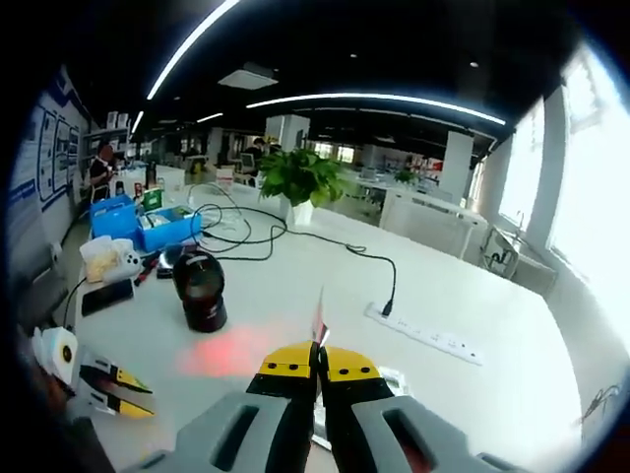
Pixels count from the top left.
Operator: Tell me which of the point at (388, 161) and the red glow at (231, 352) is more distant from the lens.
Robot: The farther one is the point at (388, 161).
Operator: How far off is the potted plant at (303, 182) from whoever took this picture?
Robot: 722 millimetres, roughly.
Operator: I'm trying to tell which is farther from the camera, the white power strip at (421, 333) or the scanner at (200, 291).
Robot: The white power strip, it's more distant.
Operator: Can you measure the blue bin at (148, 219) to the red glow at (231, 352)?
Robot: Looks like 520 millimetres.
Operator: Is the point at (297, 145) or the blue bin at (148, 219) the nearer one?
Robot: Closer: the blue bin at (148, 219)
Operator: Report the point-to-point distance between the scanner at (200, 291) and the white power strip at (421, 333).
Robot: 427 millimetres
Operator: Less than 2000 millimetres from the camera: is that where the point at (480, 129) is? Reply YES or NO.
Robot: NO
